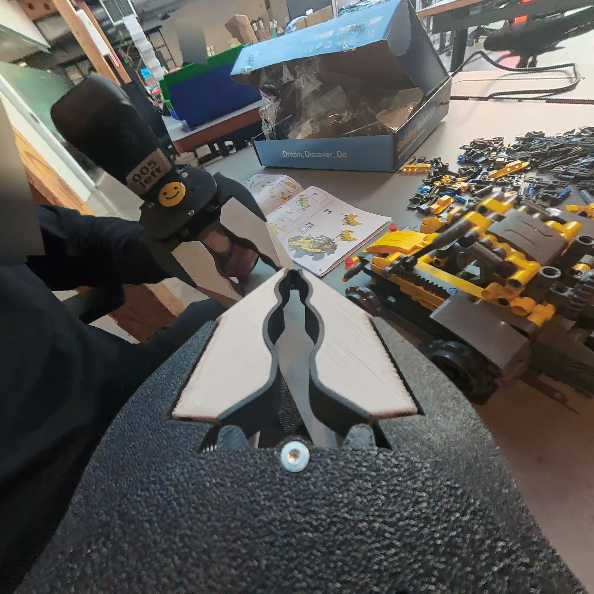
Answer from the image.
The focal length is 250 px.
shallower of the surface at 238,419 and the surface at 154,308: the surface at 238,419
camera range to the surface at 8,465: 0.17 meters
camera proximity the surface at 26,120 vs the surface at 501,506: the surface at 501,506
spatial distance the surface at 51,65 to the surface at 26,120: 2.27 meters
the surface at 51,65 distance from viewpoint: 4.58 meters
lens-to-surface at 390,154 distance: 0.38 meters
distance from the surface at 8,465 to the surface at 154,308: 0.92 meters
